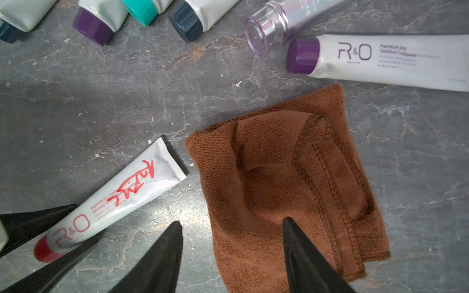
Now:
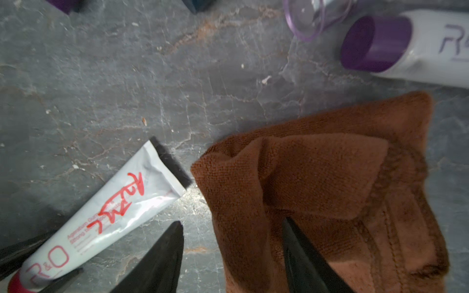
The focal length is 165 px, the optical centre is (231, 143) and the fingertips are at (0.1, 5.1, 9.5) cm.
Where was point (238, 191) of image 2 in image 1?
[216, 151]
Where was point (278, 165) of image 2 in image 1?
[245, 138]
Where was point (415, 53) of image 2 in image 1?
[324, 59]
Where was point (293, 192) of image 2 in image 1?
[255, 152]
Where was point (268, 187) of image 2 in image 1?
[240, 155]
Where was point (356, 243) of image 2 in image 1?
[303, 189]
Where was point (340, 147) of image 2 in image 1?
[280, 117]
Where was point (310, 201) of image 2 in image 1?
[264, 155]
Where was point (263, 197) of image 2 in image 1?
[236, 161]
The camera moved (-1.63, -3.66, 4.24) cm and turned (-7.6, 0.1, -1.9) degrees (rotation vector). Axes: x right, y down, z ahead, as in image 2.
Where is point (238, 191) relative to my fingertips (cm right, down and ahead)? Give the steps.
In image 1: (216, 151)
Lens distortion: small
Without the rotation = (216, 151) rotated by (7.6, -0.1, 1.9) degrees = (216, 129)
Disparity in y = 129 - 191 = -62 px
Pixels from centre = 129 - 143 = -14 px
Depth = (focal length × move down - pixels from centre × move ahead) / disparity = (165 × (-3.66) - (-14) × 4.24) / (-62) = (-603.9 - (-59.36)) / (-62) = -544.54 / (-62) = 8.8 cm
Right of the camera ≈ 0.4 cm
Down from the camera ≈ 2.4 cm
From the fingertips = (right, down, depth) - fingertips = (0.4, 2.4, 8.8) - (0.1, 5.1, 9.5) = (0.3, -2.7, -0.7) cm
Between the fingers? no
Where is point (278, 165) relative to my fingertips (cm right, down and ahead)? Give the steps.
In image 1: (245, 138)
Lens distortion: small
Without the rotation = (245, 138) rotated by (7.6, -0.1, 1.9) degrees = (245, 116)
Disparity in y = 116 - 165 = -49 px
Pixels from centre = 116 - 143 = -27 px
Depth = (focal length × move down - pixels from centre × move ahead) / disparity = (165 × (-3.66) - (-27) × 4.24) / (-49) = (-603.9 - (-114.48)) / (-49) = -489.42 / (-49) = 10.0 cm
Right of the camera = (x - centre x) × depth / focal length = (278 - 231) × 10.0 / 165 = 2.8 cm
Down from the camera = (y - centre y) × depth / focal length = (165 - 143) × 10.0 / 165 = 1.3 cm
From the fingertips = (right, down, depth) - fingertips = (2.8, 1.3, 10.0) - (0.1, 5.1, 9.5) = (2.7, -3.8, 0.5) cm
Between the fingers? no
